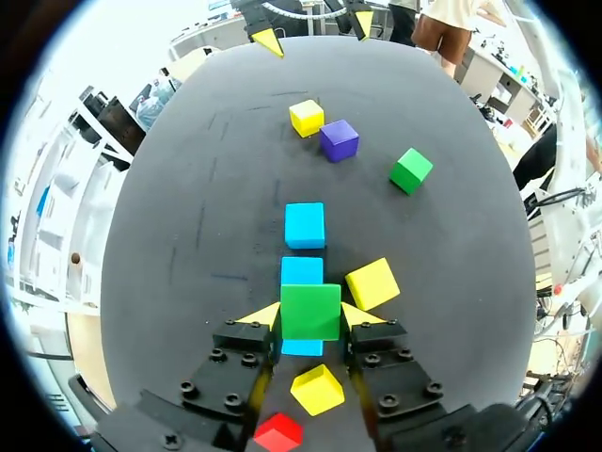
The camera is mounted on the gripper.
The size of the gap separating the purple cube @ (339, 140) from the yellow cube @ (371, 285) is 110 mm.
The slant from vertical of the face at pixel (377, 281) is 88°.
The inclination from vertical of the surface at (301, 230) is 89°.
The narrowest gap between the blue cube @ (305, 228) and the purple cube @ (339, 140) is 62 mm.
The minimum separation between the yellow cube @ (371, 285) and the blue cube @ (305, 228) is 30 mm.
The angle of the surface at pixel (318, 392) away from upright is 89°.
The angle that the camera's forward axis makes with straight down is 20°.
